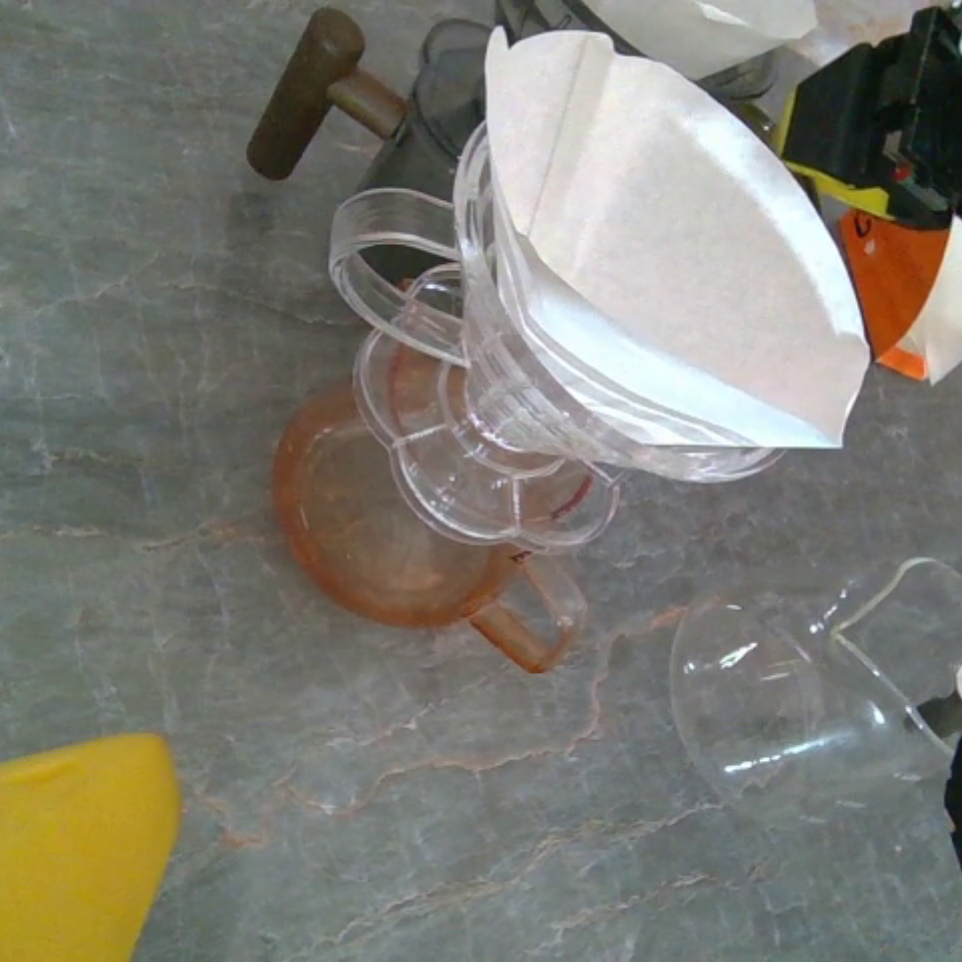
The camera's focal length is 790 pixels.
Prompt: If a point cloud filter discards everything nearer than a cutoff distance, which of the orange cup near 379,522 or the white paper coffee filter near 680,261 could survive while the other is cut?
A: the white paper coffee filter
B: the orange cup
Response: B

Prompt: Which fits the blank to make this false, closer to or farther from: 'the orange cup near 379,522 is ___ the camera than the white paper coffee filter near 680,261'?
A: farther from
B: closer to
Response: B

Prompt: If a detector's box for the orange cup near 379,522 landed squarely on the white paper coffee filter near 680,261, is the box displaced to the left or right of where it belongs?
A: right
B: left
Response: A

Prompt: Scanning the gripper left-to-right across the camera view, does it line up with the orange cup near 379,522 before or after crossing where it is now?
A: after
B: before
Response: B

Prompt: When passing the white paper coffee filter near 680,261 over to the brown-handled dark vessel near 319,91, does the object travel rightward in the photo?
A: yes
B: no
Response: B

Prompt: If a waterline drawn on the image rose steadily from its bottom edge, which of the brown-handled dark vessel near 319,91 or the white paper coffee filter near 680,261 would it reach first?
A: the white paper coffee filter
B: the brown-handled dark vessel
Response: A

